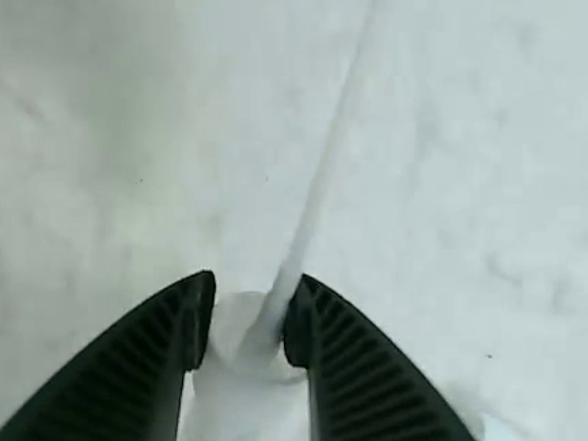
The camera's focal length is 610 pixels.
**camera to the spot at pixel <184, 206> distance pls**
0.198m.

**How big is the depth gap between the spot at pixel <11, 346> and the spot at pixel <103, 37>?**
0.039m.

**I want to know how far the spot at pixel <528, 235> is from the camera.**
0.202m.

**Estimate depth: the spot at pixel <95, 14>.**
0.177m.

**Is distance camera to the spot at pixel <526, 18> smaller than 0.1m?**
No.

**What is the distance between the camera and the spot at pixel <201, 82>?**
0.184m.

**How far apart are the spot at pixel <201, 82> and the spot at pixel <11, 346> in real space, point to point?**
0.119m.

